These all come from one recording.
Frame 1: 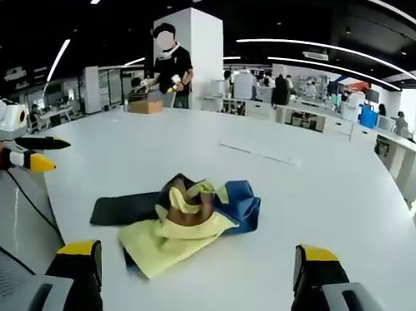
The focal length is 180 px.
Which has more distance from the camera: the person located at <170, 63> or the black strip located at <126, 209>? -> person
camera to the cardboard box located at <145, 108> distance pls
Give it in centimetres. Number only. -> 127
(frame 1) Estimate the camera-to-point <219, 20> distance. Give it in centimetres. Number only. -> 296
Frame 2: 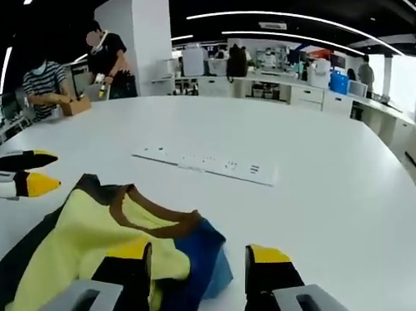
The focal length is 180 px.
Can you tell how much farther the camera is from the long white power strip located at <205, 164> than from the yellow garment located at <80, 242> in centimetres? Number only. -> 18
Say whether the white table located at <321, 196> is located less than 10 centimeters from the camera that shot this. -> Nope.
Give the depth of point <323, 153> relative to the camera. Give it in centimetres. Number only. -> 34
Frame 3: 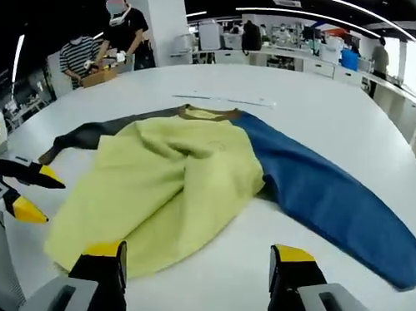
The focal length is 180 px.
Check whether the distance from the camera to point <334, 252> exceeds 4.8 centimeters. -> Yep.
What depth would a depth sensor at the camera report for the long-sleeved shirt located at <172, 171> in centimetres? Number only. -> 22
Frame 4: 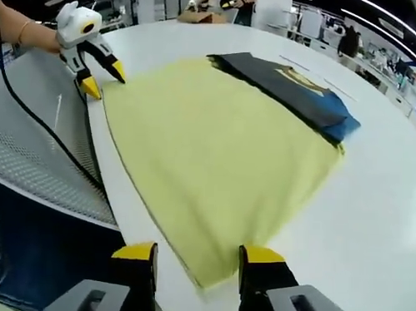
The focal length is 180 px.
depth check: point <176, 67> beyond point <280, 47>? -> Nope.
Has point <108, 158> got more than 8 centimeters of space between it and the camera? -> Yep.
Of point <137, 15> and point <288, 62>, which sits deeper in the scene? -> point <137, 15>
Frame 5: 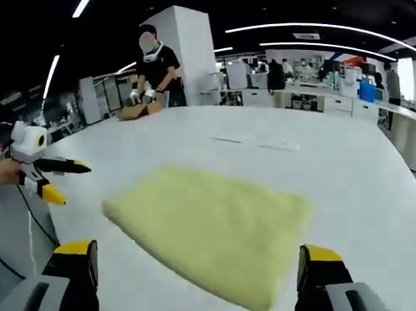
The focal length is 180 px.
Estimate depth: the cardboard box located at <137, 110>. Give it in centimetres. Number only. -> 129
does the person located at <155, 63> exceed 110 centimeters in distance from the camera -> Yep.
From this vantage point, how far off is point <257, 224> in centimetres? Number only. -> 25
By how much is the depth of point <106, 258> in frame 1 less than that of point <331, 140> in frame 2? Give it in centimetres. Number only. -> 19
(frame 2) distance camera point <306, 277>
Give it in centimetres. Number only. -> 13
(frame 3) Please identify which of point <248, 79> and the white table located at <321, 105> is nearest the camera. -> white table located at <321, 105>
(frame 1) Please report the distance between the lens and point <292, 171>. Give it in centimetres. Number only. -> 46
